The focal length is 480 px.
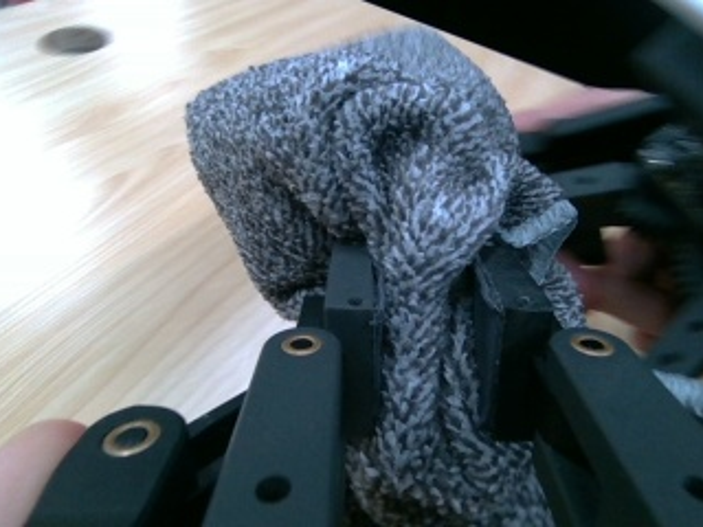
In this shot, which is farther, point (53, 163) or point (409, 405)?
point (53, 163)

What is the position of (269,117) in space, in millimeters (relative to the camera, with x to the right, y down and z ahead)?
(-16, -29, 96)

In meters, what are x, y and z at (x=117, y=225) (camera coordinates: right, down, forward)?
(-0.126, -0.021, 0.260)

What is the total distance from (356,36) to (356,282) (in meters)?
0.41

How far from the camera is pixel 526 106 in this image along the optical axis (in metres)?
0.38

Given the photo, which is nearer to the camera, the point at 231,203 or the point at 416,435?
the point at 416,435

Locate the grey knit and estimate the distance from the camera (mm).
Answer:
(387,165), 93 mm

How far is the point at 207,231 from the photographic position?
26.3cm

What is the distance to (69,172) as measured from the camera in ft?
0.93

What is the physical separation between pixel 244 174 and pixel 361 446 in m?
0.06

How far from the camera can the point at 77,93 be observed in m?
0.34

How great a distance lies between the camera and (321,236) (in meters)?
0.10

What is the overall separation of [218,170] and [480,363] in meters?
0.07

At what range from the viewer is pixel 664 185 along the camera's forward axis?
0.388 feet

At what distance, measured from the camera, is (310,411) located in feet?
0.20

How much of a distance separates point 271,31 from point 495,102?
0.38 m

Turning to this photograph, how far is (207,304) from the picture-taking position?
23.1 centimetres
